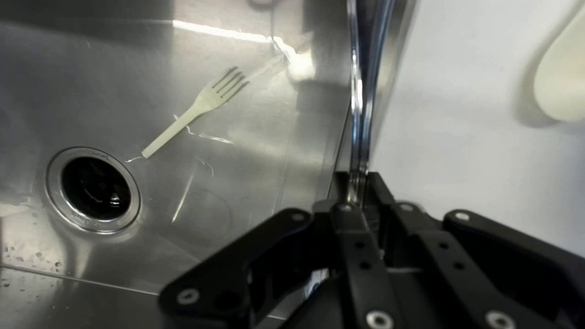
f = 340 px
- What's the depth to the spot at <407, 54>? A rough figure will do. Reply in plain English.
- 0.17 metres, roughly.
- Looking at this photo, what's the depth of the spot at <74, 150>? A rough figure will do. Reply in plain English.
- It's 0.39 metres away.
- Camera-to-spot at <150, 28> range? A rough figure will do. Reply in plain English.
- Roughly 0.33 metres from the viewpoint.
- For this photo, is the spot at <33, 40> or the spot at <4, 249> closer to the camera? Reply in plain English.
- The nearer one is the spot at <33, 40>.
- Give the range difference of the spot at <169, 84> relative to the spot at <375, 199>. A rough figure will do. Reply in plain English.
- by 0.20 metres
